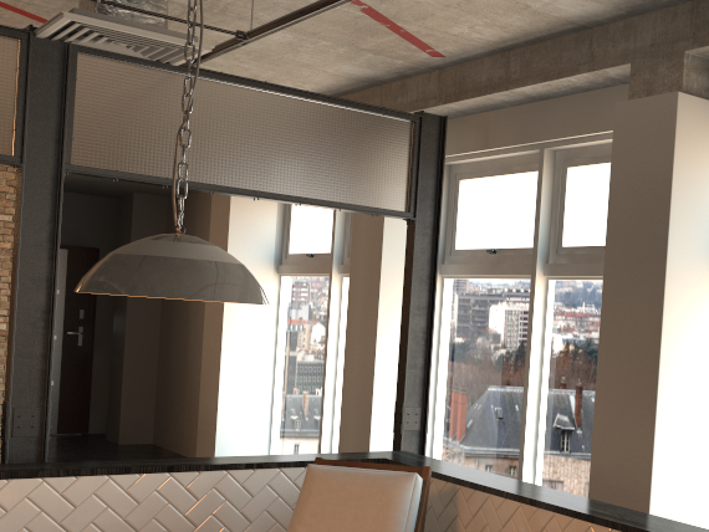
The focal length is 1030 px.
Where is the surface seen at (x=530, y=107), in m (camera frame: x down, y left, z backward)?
(-0.96, -1.03, -6.29)

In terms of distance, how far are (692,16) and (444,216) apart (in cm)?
296

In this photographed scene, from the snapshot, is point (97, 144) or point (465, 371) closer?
point (97, 144)

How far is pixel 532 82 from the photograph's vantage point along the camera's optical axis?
5817mm

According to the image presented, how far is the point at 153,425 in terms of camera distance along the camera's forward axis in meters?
12.2

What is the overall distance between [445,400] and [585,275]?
1.74 m

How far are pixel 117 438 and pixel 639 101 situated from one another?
337 inches

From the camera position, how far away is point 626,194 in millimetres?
4920

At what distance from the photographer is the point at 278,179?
6010 millimetres

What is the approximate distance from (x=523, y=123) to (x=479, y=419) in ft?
6.35

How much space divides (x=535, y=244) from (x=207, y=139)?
1861 mm

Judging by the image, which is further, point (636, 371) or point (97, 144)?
point (97, 144)

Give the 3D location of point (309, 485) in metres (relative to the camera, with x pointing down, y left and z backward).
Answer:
(0.93, 0.18, -4.60)

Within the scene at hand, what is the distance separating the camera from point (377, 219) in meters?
7.23

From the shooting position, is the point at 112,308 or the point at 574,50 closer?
the point at 574,50

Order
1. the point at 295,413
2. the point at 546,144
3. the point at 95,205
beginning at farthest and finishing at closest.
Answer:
the point at 95,205 → the point at 295,413 → the point at 546,144

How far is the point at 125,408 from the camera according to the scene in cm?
1213

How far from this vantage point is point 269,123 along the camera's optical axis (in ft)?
19.7

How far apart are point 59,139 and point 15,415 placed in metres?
1.29

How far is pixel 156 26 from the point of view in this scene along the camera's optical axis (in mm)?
5280

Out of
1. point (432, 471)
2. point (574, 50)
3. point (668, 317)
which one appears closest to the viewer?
point (668, 317)

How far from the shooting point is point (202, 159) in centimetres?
584

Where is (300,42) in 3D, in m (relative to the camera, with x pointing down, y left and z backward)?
(-1.29, 0.27, -6.58)
